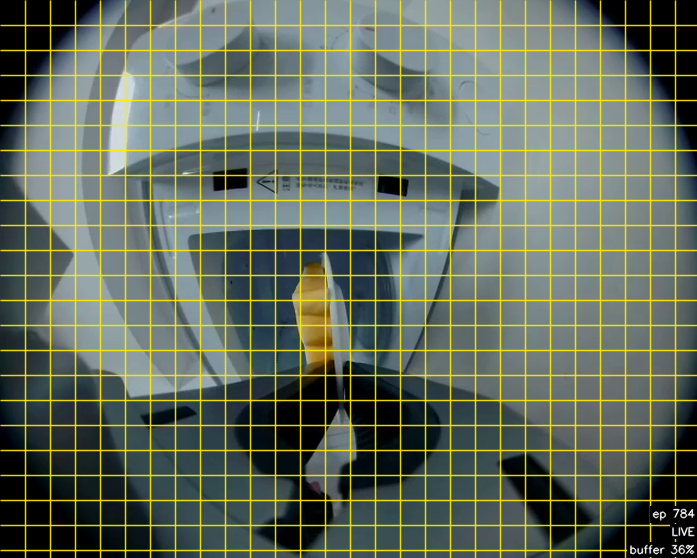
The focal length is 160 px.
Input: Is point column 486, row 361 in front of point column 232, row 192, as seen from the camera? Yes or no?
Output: No.
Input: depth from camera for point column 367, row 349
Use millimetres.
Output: 260 millimetres.
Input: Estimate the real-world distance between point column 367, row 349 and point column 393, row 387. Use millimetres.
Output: 203 millimetres.
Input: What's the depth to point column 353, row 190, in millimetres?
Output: 96 millimetres.
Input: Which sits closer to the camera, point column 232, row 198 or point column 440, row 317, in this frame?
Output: Point column 232, row 198.
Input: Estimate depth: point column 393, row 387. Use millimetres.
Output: 68 millimetres.
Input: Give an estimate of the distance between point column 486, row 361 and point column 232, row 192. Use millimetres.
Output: 227 millimetres.
